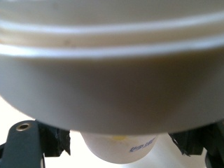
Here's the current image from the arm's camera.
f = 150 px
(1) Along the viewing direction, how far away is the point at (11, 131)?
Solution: 0.063 meters
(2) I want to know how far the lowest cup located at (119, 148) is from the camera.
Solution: 0.081 meters
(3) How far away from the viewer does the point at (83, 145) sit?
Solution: 0.193 meters
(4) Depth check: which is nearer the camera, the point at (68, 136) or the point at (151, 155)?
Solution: the point at (68, 136)
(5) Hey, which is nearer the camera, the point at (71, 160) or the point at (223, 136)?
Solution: the point at (223, 136)
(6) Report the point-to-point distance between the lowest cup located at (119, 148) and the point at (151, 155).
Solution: 0.117 meters
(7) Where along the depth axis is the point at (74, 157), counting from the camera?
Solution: 0.182 meters
